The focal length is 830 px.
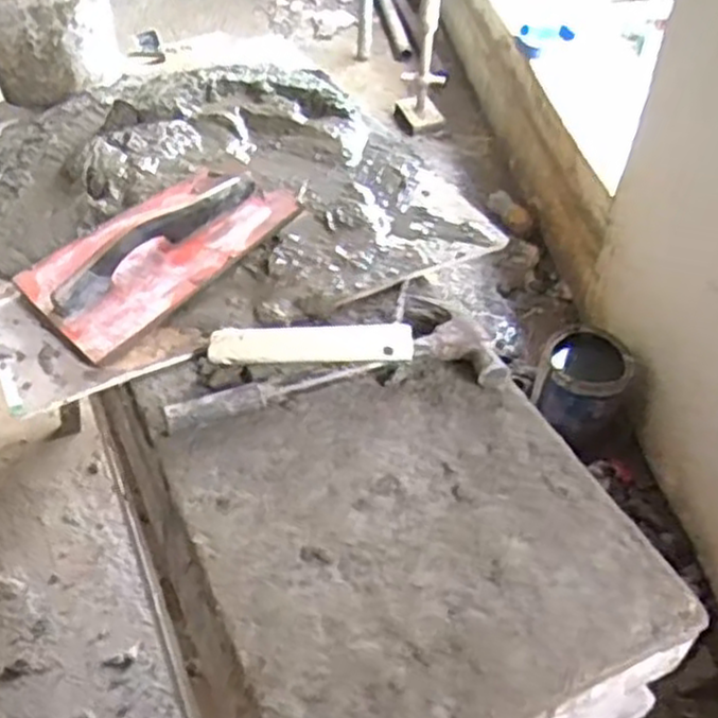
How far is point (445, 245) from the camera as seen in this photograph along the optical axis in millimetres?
949

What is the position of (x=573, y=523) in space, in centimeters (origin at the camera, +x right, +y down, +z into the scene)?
(17.5, 13.3, 71.5)

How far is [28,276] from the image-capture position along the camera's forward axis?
83.5cm

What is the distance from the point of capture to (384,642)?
2.100ft

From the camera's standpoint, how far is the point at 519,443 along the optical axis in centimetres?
77.0

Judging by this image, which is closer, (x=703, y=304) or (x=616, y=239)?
(x=703, y=304)

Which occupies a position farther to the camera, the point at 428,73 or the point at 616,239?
the point at 428,73

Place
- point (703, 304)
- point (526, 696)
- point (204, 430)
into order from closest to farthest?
1. point (526, 696)
2. point (204, 430)
3. point (703, 304)

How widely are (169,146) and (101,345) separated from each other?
32.8cm

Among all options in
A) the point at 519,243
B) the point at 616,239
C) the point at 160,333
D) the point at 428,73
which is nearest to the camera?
the point at 160,333

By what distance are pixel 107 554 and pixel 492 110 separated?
1781 mm

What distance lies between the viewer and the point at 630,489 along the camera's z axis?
1690 millimetres

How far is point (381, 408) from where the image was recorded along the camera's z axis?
79.4cm

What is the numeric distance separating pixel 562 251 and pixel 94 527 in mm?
1298

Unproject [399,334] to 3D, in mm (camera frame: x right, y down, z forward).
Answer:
(37, -24, 774)

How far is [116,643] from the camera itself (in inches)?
57.37

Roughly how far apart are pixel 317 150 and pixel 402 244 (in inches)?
8.27

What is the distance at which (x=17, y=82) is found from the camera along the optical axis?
3.586 ft

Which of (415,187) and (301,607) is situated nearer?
(301,607)

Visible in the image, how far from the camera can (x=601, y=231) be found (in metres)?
1.837

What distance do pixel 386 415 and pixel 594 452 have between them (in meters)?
1.115

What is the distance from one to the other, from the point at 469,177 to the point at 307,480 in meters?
1.815

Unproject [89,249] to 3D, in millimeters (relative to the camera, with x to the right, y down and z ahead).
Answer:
(-294, -119, 875)
